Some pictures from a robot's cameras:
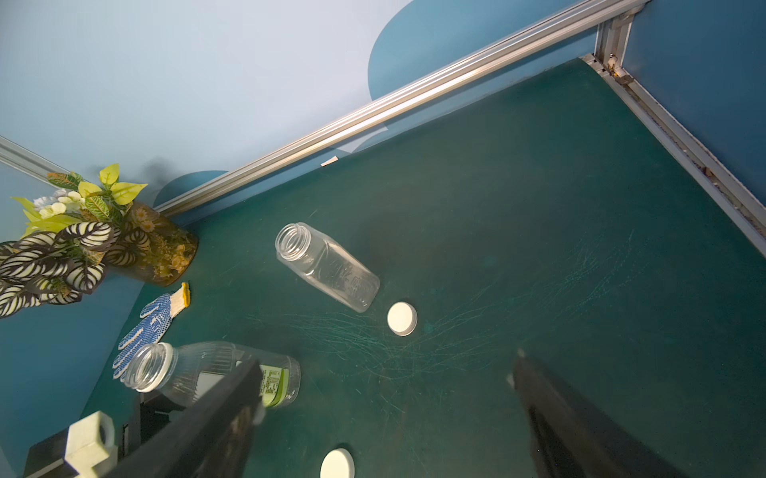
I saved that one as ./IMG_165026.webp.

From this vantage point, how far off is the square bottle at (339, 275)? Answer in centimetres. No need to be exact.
34 centimetres
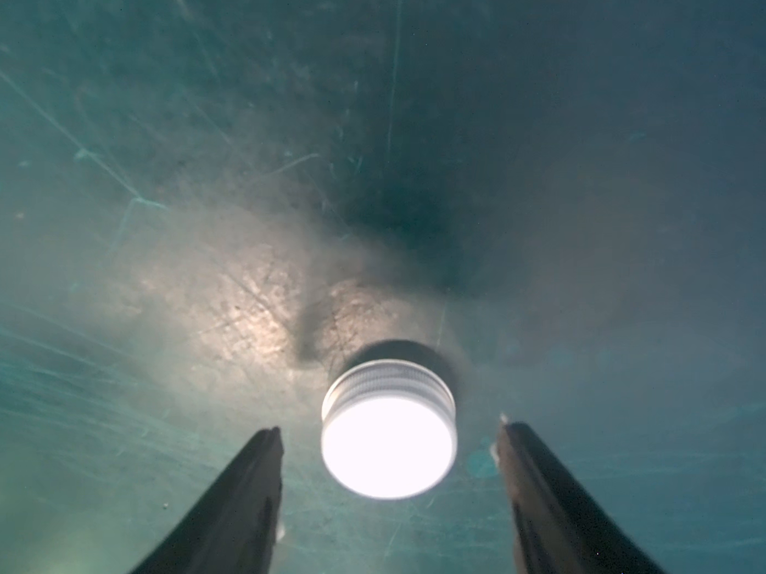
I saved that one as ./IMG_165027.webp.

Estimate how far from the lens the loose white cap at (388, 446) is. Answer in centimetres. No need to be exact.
10 centimetres
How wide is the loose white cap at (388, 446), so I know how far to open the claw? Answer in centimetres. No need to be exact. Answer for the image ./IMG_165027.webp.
4 centimetres
